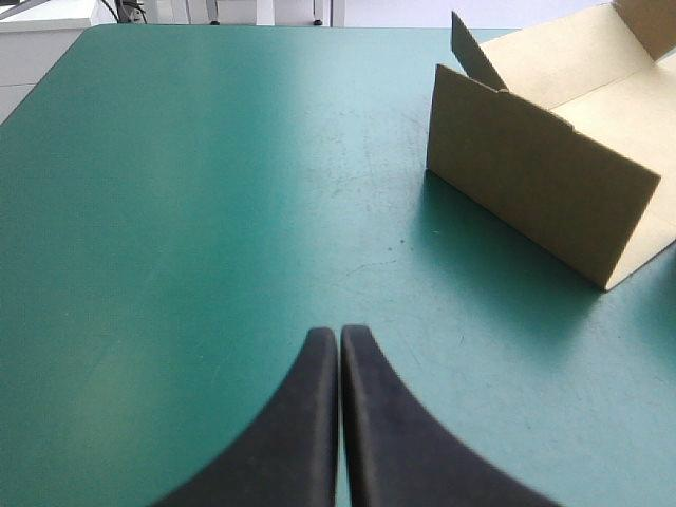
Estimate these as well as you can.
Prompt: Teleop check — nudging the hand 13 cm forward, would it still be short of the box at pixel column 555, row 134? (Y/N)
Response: Y

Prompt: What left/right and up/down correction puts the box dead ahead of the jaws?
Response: 14.3 cm right and 0.8 cm up

